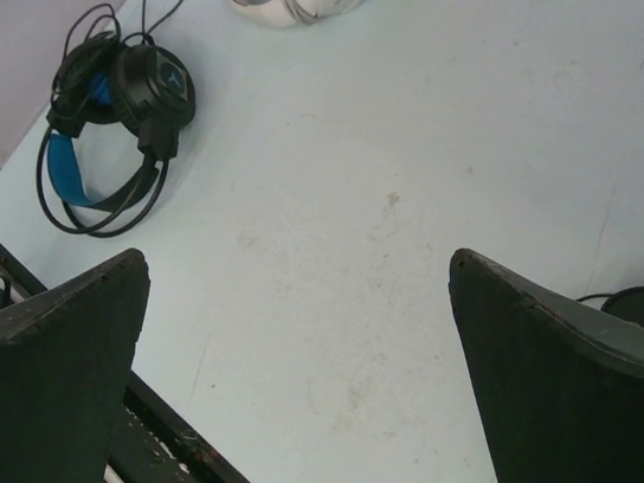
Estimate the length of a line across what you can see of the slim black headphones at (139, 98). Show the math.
Physical size: about 16.2 cm
Opposite edges: (53, 81), (194, 110)
Apparent size = sqrt((194 - 53)^2 + (110 - 81)^2) = 144 px
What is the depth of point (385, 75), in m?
0.515
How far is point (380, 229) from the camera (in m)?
0.456
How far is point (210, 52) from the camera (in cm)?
61.8
